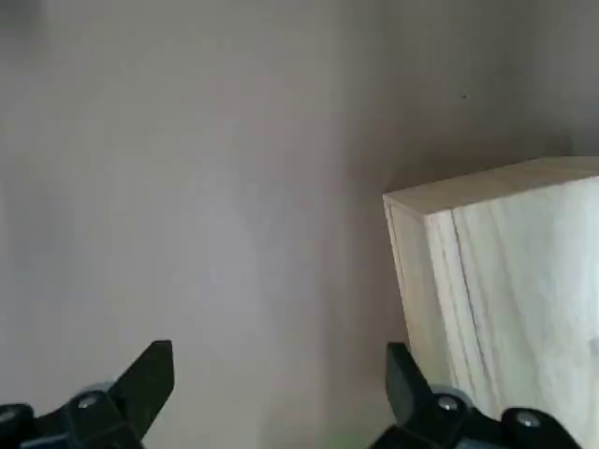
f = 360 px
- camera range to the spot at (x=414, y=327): 543 millimeters
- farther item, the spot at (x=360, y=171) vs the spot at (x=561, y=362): the spot at (x=360, y=171)
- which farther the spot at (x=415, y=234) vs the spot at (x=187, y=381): the spot at (x=187, y=381)
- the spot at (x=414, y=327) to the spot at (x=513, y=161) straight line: 297 millimeters
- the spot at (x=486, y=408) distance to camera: 397 millimeters
